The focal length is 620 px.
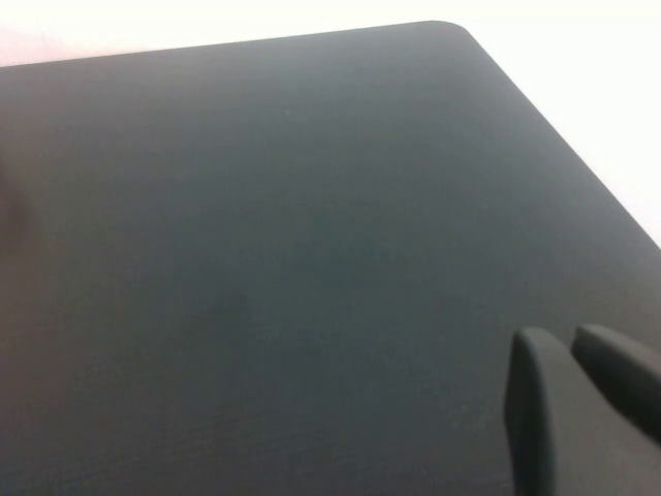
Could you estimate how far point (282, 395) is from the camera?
292 millimetres

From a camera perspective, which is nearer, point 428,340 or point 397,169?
point 428,340

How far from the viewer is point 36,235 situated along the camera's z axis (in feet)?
1.219

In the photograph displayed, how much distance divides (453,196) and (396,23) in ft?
0.905

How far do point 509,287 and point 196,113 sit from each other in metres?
0.272

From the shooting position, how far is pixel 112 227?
1.239 ft

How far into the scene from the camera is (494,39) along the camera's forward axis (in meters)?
0.581

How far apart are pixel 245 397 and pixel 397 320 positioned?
0.089m

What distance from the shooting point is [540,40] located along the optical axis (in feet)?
1.747

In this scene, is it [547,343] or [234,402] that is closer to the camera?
[547,343]

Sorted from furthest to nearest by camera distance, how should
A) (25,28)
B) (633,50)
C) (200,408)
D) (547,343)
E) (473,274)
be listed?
(25,28) > (633,50) > (473,274) > (200,408) > (547,343)

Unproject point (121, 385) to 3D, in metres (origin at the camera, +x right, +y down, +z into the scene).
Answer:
(-0.094, 0.062, 0.295)

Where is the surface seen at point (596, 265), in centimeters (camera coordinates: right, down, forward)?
(15.8, 0.6, 36.1)

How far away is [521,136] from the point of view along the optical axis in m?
0.461

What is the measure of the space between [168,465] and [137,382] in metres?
0.047

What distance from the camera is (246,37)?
59.3 cm

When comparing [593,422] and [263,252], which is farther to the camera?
[263,252]

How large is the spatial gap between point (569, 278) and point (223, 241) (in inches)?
7.89

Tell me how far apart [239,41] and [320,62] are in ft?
0.276

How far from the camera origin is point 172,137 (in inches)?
17.80

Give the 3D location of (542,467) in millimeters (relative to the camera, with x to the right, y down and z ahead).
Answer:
(24, 23, 67)

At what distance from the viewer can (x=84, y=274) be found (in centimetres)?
34.8

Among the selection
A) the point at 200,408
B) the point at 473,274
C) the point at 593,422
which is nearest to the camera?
the point at 593,422
